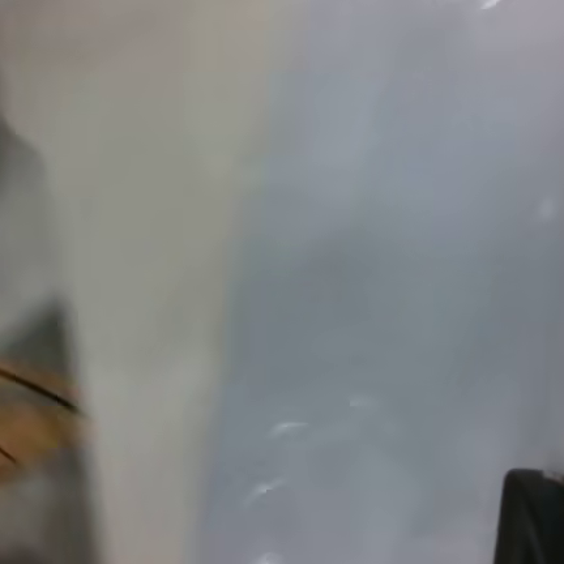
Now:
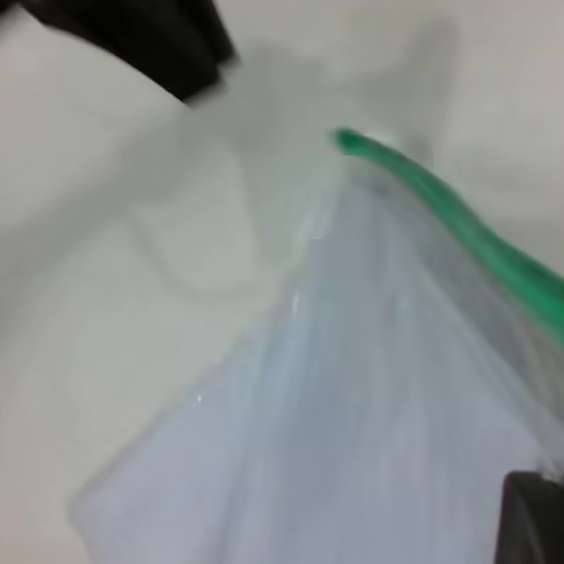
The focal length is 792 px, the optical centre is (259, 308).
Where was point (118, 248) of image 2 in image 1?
out of view
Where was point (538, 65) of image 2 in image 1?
out of view
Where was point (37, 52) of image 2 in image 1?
out of view
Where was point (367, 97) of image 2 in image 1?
out of view
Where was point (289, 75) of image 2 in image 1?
out of view
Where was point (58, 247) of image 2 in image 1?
out of view
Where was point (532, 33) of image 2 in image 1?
out of view
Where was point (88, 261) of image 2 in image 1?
out of view
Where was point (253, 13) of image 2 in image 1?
out of view
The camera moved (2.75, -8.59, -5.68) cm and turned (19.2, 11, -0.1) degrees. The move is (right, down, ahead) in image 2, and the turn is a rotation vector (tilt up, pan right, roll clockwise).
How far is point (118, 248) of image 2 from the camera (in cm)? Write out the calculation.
In image 1: out of view, so can't triangulate
Depth by eye ≈ 45.8 cm
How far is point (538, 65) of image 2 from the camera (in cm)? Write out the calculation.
In image 1: out of view, so can't triangulate
Depth by eye ≈ 36.9 cm
